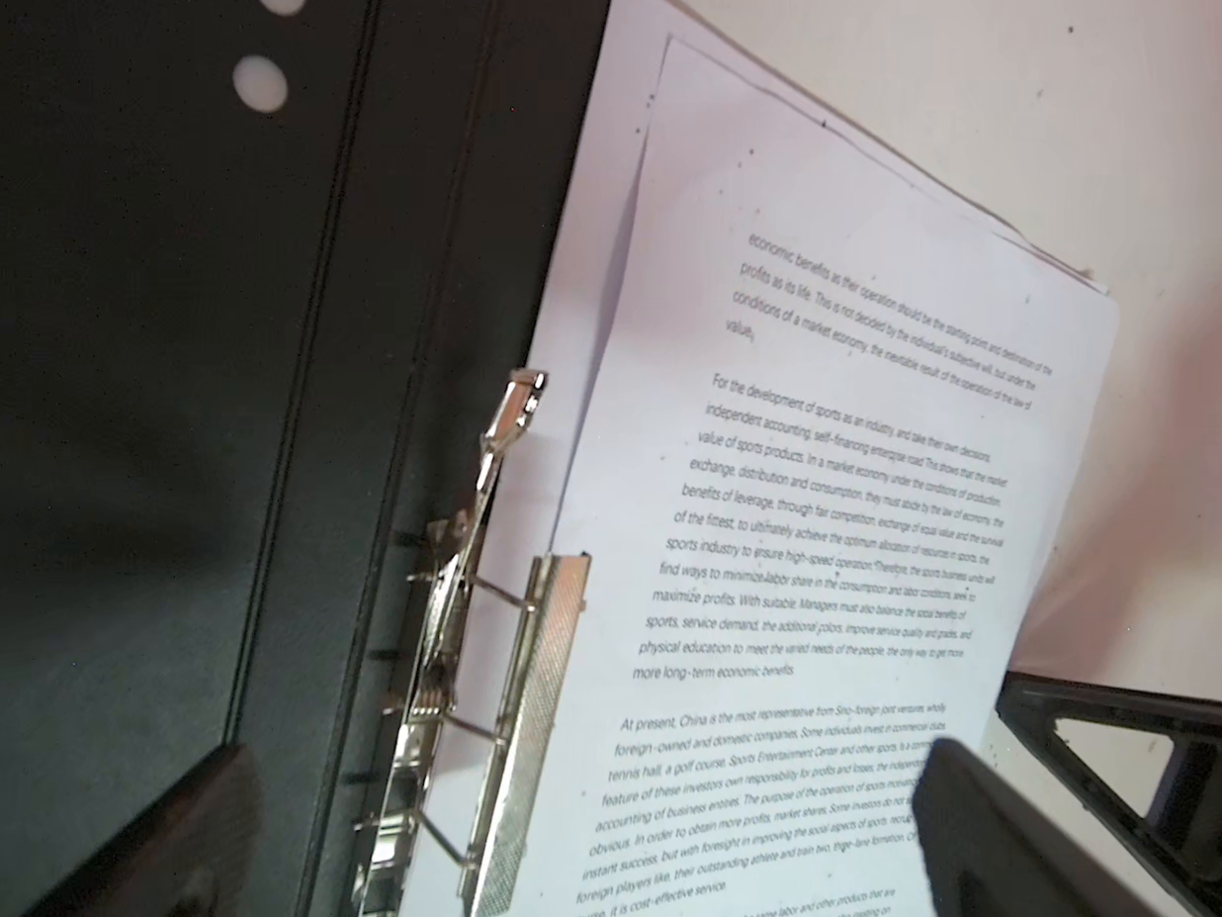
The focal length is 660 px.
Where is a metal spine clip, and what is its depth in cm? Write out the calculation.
Position in the image: (421, 698)
Endpoints: (400, 673), (556, 709)
Size in the image = √((556 − 400)² + (709 − 673)²) = 160 px
Physical size ≈ 3.2 cm
Distance = focal length × physical size / size in the image = 660 × 3.2 / 160 = 13.2 cm
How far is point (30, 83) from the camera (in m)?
0.096
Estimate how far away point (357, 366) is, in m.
0.124
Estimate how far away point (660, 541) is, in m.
0.166
